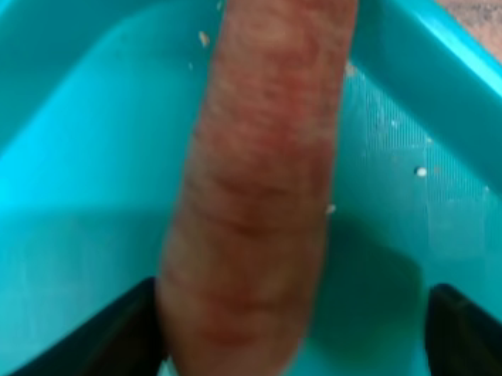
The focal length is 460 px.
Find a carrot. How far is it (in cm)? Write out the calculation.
Pixel: (246, 243)
Edge pixels: (197, 122), (334, 147)
Span in the image = sqrt((334 - 197)^2 + (147 - 122)^2) = 139 px
Physical span: about 2.6 cm
Depth = focal length * physical span / span in the image = 460 * 2.6 / 139 = 8.6 cm
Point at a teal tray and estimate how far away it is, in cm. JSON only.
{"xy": [12, 176], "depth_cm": 9.8}
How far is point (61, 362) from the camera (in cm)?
6.1
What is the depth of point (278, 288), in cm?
8.4
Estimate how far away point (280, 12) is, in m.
0.076
